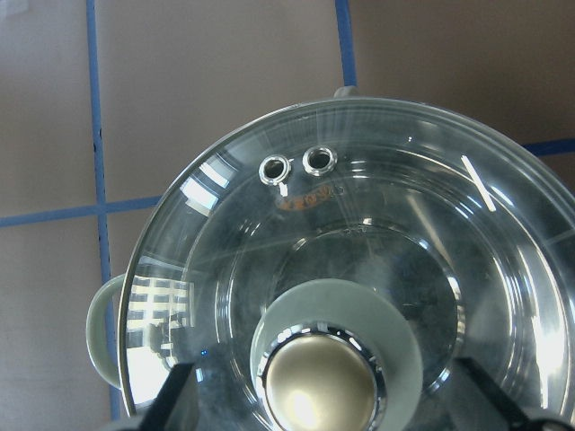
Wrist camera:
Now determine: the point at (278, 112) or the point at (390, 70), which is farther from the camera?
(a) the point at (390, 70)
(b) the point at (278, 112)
(a) the point at (390, 70)

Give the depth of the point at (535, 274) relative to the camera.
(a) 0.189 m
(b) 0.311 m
(a) 0.189 m

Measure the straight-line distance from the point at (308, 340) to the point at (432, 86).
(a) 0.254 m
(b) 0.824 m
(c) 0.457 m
(a) 0.254 m

